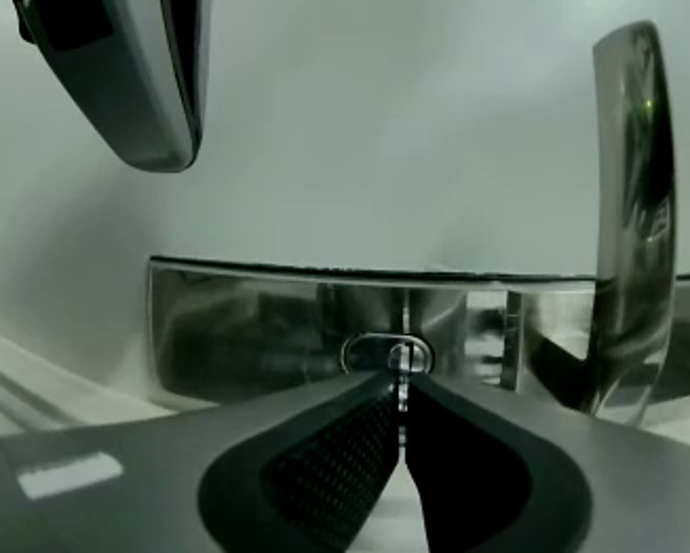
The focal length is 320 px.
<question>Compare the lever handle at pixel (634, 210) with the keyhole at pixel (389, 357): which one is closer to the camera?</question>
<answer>It's the lever handle.</answer>
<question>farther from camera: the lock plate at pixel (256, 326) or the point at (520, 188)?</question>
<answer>It would be the lock plate at pixel (256, 326).</answer>
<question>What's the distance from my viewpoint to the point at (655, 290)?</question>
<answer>Estimated at 0.061 meters.</answer>
